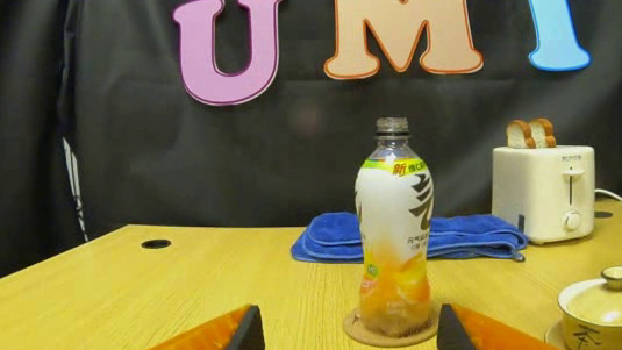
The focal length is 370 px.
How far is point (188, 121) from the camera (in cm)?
76.5
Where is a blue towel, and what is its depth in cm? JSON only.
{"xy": [470, 236], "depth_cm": 49.8}
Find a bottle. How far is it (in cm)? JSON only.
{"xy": [392, 186], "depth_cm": 25.6}
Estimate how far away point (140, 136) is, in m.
0.732
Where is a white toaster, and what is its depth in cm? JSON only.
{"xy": [542, 175], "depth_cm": 48.4}
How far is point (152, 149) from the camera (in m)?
0.748
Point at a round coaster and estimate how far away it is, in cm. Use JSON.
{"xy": [356, 329], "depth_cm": 29.3}
